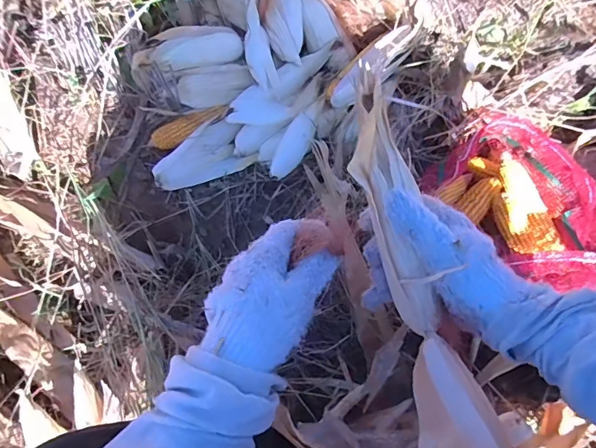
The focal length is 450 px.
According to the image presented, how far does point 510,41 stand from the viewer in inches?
35.19

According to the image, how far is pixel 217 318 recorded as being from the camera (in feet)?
1.094

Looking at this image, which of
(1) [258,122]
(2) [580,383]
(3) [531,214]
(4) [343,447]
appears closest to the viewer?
(2) [580,383]

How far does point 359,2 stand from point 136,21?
0.411m

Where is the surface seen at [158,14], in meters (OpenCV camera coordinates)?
(-0.280, -0.421, 0.900)

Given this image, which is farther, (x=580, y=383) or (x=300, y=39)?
(x=300, y=39)

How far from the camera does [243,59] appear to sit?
0.816 metres

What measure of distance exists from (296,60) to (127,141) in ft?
1.108

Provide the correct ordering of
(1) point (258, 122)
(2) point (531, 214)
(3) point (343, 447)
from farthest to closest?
(1) point (258, 122)
(2) point (531, 214)
(3) point (343, 447)

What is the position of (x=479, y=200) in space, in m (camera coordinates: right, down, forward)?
(0.298, -0.038, 0.739)

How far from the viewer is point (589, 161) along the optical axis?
83.4cm

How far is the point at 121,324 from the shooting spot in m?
0.699

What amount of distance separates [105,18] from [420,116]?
61.1cm

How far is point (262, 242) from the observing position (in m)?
0.365

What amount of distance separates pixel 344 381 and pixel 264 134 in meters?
0.445

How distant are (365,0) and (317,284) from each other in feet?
2.311

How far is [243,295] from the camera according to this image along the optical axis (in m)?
0.329

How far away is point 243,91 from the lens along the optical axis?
0.822m

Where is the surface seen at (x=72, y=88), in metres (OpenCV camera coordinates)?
(-0.421, -0.252, 0.837)

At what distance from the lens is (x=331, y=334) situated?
28.89 inches

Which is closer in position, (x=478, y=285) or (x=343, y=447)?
(x=478, y=285)

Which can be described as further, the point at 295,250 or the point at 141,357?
the point at 141,357

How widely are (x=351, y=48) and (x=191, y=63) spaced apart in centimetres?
30.2
